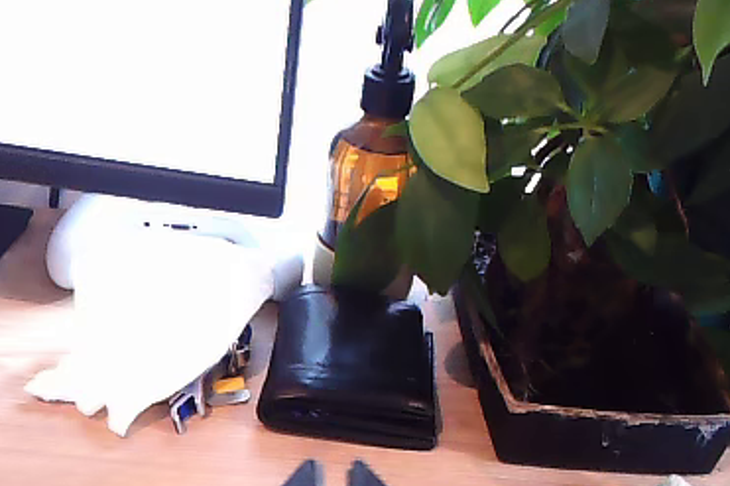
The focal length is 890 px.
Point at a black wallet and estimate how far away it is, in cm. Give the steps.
Location: (353, 353)
Edge pixels: (271, 354), (433, 378)
Size in pixels = √((433 - 271)² + (378 - 354)²) = 164 px
Real size ≈ 8.9 cm
Depth = focal length × real size / size in pixels = 890 × 8.9 / 164 = 48.3 cm
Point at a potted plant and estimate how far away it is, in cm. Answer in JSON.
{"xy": [693, 113], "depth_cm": 35.3}
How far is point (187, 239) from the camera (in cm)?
50.0
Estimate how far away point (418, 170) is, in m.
0.421
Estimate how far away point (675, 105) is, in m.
0.355
